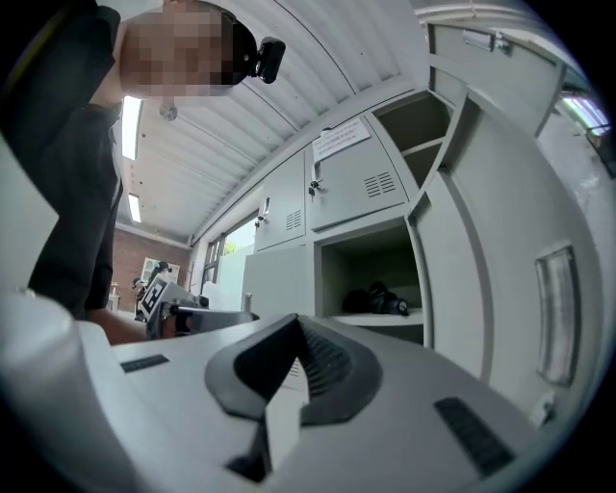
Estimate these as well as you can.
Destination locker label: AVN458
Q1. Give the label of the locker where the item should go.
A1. AVN458

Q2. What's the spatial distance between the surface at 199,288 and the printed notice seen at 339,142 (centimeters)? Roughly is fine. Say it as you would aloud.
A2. Four hundred seven centimetres.

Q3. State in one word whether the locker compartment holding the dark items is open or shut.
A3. Open

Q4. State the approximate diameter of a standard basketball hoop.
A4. About 46 cm (18 inches)

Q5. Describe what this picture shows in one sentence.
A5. A fisheye view past a gripper shows a person in dark clothing with a head-mounted device beside a bank of light grey lockers, some of them open.

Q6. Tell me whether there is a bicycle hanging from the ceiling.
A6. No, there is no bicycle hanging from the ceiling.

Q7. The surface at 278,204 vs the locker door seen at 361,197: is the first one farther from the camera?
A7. Yes.

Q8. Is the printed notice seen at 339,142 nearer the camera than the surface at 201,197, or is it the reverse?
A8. The printed notice seen at 339,142.

